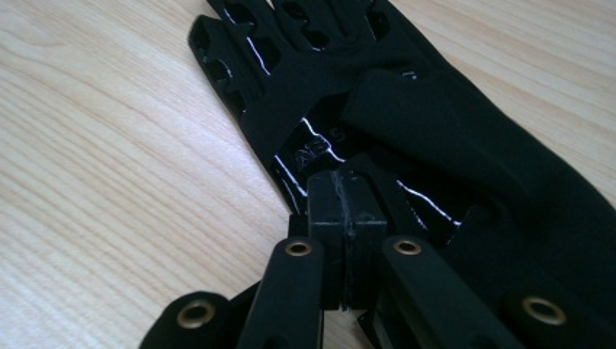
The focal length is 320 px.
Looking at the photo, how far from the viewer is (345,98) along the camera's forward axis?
11.6 cm

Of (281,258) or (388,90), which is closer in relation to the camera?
(281,258)

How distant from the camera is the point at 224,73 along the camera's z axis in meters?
0.135

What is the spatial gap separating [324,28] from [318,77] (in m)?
0.043

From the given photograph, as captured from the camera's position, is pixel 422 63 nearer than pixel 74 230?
No

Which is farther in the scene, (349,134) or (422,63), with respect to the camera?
(422,63)

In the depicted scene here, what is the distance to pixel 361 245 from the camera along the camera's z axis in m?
0.074

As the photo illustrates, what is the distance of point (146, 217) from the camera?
0.115 m

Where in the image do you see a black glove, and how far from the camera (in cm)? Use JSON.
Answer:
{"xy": [465, 146], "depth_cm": 10.6}

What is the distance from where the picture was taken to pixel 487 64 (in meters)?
0.167

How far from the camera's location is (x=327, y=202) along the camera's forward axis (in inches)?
3.20

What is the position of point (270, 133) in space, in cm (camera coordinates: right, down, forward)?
(-1.3, -1.5, 11.2)

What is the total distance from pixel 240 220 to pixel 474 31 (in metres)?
0.166

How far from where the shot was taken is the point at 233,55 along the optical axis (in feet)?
0.447

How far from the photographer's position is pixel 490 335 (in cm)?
4.6

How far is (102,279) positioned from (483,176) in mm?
130

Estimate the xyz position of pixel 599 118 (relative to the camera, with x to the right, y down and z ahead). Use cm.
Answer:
(14.6, -2.8, 15.7)

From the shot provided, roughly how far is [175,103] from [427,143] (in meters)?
0.105
